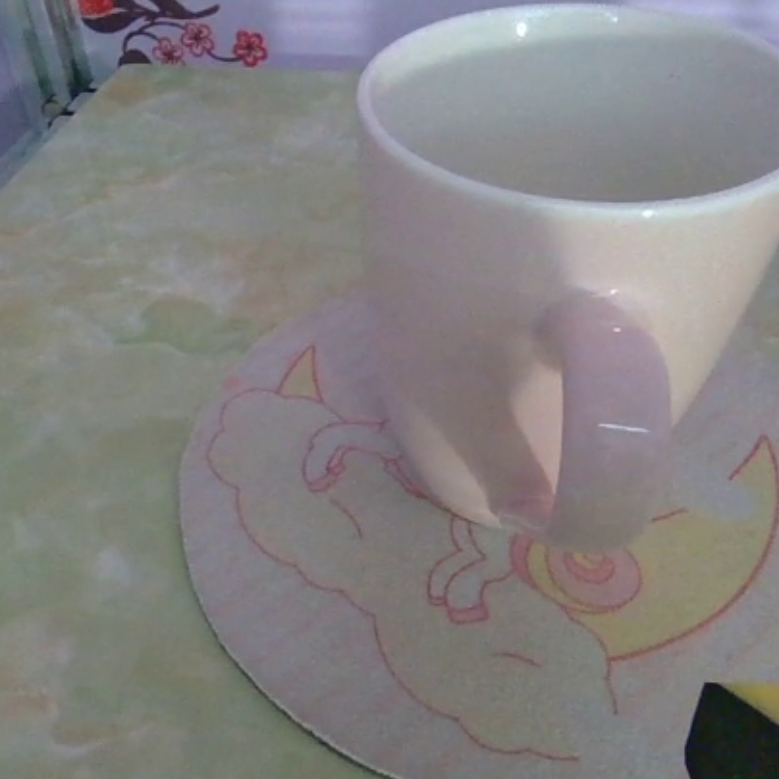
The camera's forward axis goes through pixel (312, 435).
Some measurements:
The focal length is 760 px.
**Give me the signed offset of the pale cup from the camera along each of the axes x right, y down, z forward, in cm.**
(3.7, -3.1, 11.1)

